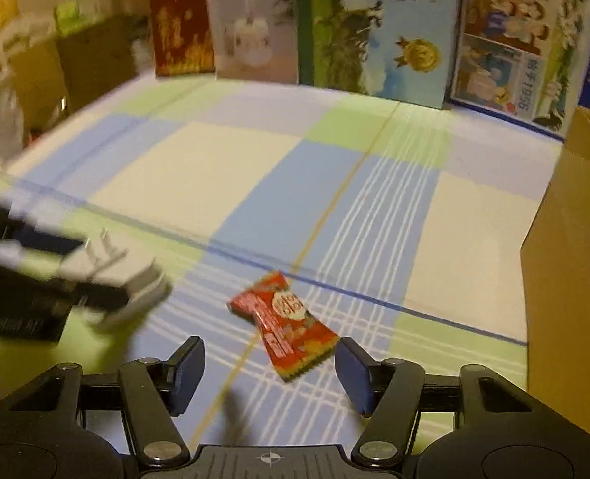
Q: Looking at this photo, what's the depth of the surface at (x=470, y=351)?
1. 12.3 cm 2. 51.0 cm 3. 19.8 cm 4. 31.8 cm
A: 3
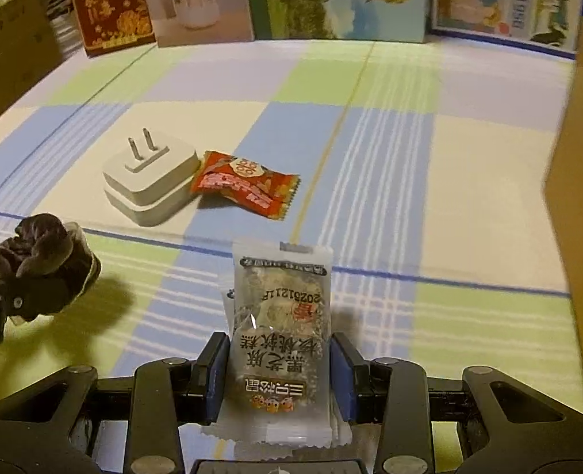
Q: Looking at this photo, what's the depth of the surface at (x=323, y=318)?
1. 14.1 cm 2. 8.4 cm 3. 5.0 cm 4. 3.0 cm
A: 1
